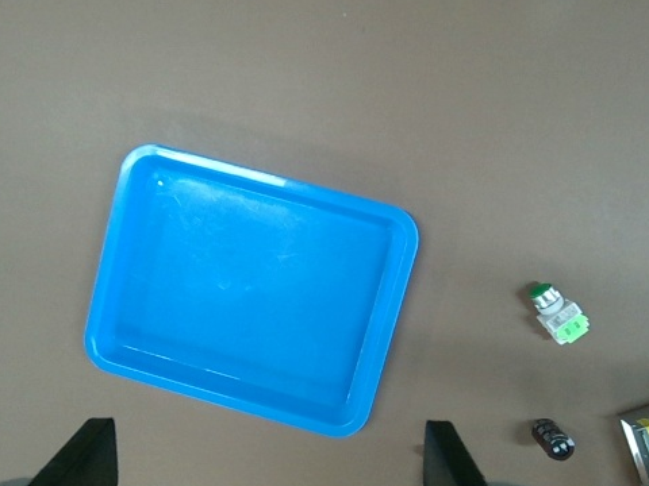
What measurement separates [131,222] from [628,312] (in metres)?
0.562

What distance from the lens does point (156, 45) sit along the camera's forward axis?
58.3cm

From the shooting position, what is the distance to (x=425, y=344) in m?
0.598

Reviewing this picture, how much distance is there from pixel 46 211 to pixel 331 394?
0.397 metres

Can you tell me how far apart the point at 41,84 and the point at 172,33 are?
0.540ft

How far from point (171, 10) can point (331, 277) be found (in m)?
0.349

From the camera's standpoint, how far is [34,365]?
0.615 m

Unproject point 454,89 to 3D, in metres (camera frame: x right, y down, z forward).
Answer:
(0.141, -0.166, 0.577)

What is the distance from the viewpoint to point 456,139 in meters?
0.580

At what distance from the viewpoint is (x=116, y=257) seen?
0.578 m

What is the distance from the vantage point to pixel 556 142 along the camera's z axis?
1.894ft

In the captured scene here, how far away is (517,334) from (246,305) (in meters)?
0.307

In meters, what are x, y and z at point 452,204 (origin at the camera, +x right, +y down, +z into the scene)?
(0.141, -0.042, 0.586)

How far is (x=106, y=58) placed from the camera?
586mm

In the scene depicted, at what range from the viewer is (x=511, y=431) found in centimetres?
60.2

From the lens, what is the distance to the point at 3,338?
2.012ft

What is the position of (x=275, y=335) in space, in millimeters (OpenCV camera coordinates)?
(-57, 107, 600)

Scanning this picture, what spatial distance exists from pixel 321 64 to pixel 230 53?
0.333ft
